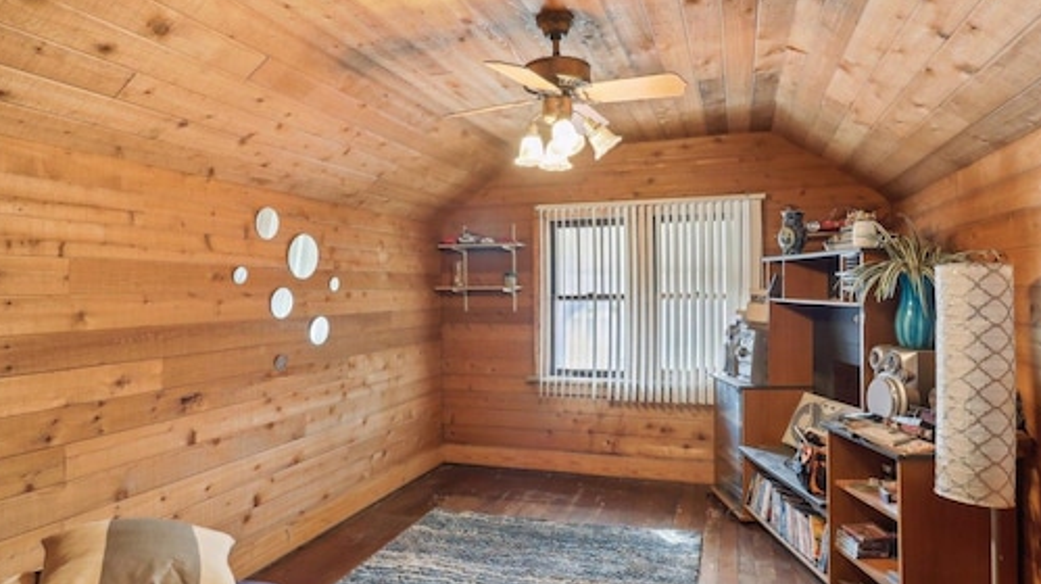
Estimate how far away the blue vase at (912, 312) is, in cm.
286.1
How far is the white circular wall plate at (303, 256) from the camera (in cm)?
369.5
